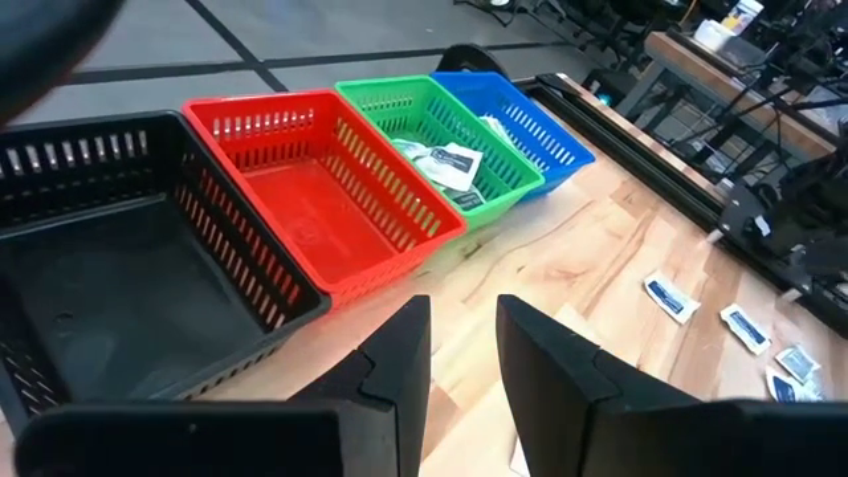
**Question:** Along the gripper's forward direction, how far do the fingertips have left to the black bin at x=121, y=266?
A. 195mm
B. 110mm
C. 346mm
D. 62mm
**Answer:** B.

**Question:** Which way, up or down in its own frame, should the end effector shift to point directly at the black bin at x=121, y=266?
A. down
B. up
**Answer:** A.

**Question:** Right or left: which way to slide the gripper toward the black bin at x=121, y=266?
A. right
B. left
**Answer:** B.

